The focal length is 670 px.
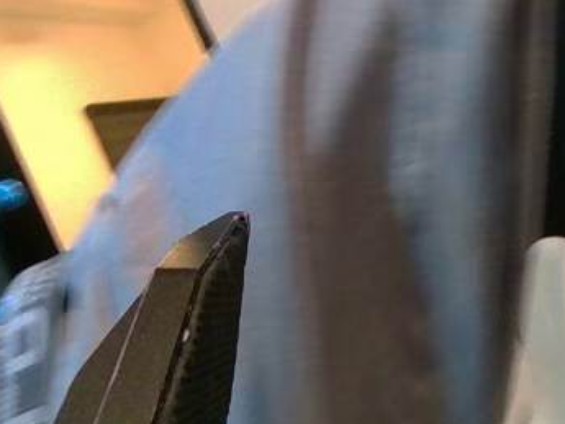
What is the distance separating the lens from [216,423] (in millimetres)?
89

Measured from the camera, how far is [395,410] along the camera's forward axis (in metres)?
0.11

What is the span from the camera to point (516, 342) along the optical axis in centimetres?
9.1

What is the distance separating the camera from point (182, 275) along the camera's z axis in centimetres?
9.1

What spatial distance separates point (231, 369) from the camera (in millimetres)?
96

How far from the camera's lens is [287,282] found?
0.11 m

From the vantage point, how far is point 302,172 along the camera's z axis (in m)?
0.11
